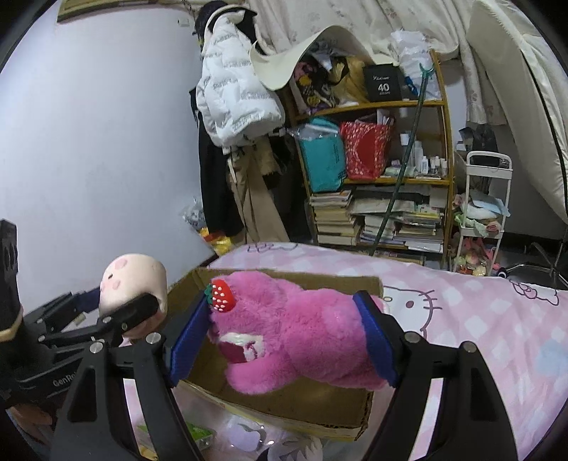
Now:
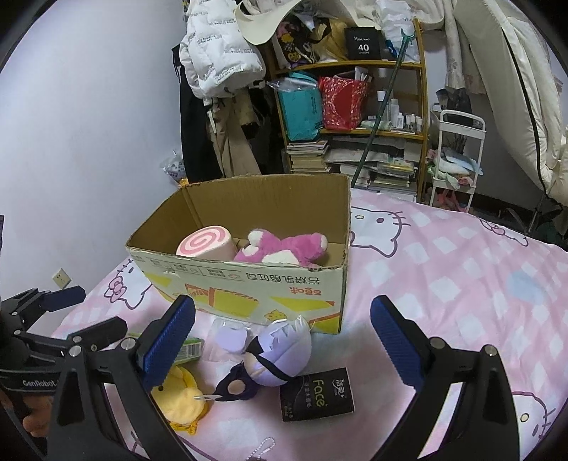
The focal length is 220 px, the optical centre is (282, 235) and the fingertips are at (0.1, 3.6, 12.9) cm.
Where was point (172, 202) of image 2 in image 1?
[180, 289]
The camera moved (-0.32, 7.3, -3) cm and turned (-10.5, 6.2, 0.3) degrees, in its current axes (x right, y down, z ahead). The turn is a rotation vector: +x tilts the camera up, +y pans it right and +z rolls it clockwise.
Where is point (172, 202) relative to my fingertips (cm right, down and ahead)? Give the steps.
In image 1: (180, 289)
Lens distortion: too large to triangulate
Depth by eye ≈ 28.9 cm
Right of the camera ≈ -16.1 cm
Down from the camera ≈ -4.9 cm
From the fingertips = (right, down, depth) − fingertips = (-16.1, -4.9, 28.9) − (0.1, 3.6, 12.9) = (-16.2, -8.5, 16.0) cm
Would the fingertips close on that exact spot? no
